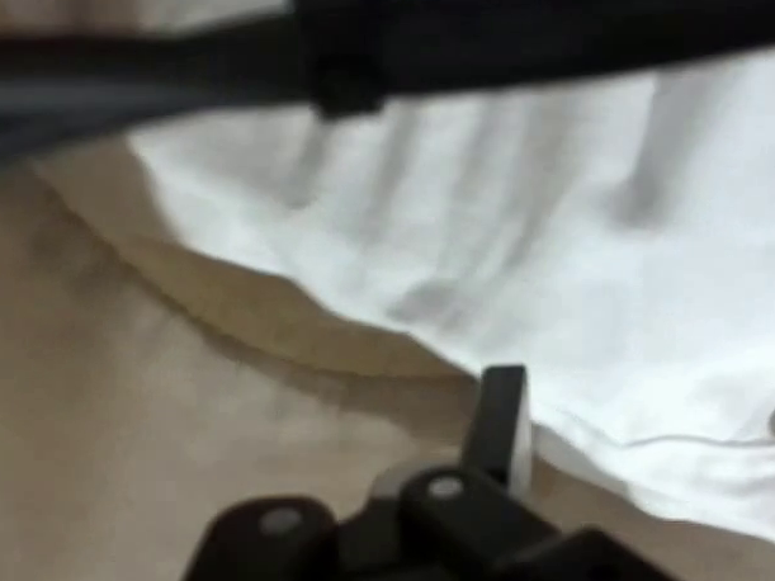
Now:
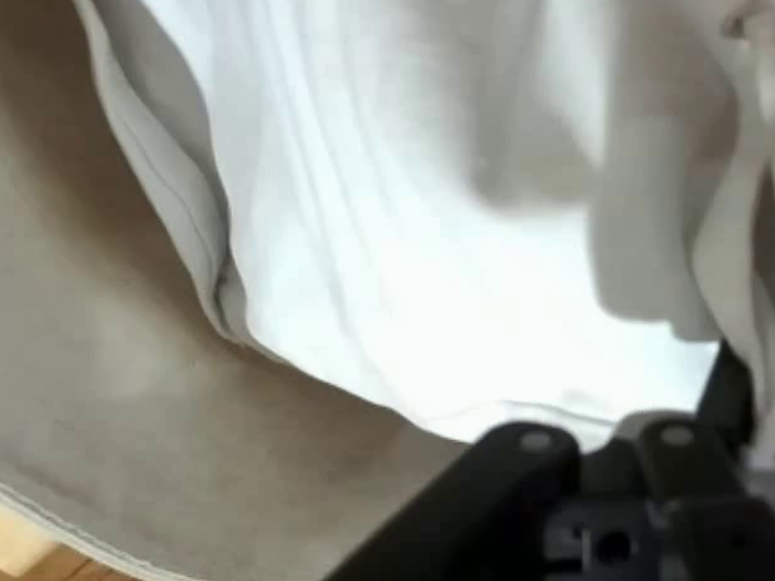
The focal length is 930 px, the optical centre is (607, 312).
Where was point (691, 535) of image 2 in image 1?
on the gripper
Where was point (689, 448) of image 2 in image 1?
on the gripper
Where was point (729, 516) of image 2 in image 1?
on the gripper
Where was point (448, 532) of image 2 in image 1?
on the gripper
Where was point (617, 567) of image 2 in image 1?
on the gripper
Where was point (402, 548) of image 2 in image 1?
on the gripper
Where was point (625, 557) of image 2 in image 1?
on the gripper
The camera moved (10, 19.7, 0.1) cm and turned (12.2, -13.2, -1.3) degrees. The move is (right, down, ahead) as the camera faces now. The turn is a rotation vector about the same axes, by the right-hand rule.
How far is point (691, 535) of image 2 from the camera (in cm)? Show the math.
Same point in image 1: it moves with the camera, so can't triangulate
Depth ≈ 10.0 cm
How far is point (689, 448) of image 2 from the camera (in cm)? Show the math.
Same point in image 1: it moves with the camera, so can't triangulate
Depth ≈ 12.6 cm
